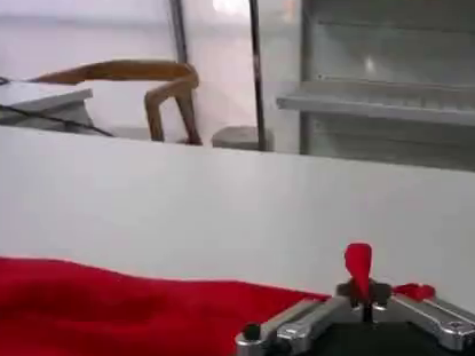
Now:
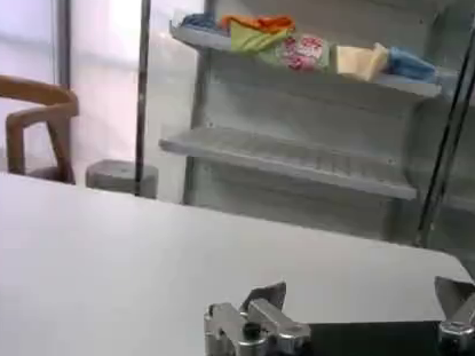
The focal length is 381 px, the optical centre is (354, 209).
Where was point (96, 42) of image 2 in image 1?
[205, 13]
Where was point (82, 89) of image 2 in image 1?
[198, 61]
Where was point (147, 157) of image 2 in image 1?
[266, 118]
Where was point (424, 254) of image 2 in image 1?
out of view
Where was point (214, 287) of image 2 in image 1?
[397, 252]
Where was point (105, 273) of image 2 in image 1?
[273, 239]
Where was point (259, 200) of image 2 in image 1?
[375, 152]
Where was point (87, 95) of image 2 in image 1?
[203, 66]
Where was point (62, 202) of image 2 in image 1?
[210, 165]
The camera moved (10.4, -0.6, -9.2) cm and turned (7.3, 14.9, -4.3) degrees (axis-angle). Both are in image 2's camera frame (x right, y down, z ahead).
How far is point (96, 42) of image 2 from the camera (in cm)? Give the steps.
Match in image 1: (205, 13)
Lens distortion: small
Without the rotation = (205, 13) rotated by (-7.3, -14.9, 4.3) degrees = (105, 33)
Shift in x = 105 - 96 = 9 px, too small to triangulate
Depth by eye ≈ 172.2 cm
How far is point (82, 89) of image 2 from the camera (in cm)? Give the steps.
Match in image 1: (198, 61)
Lens distortion: small
Without the rotation = (198, 61) rotated by (-7.3, -14.9, 4.3) degrees = (88, 81)
Shift in y = 81 - 89 = -8 px, too small to triangulate
Depth by eye ≈ 178.9 cm
